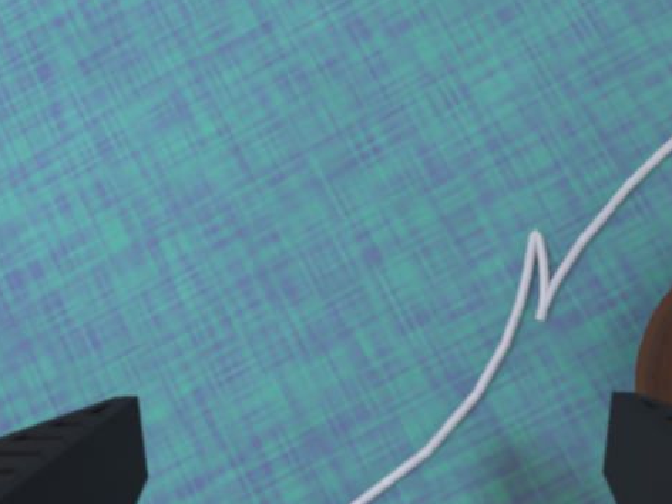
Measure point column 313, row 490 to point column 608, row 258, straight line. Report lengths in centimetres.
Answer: I get 14.7 centimetres.
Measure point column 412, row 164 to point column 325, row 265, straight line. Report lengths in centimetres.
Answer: I get 5.4 centimetres.
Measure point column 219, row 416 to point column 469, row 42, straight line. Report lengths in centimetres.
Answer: I get 18.3 centimetres.
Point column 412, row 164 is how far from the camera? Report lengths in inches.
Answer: About 9.4 inches from the camera.
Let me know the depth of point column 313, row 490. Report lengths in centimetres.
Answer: I'd say 23.2 centimetres.
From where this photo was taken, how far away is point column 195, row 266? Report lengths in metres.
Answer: About 0.249 metres from the camera.
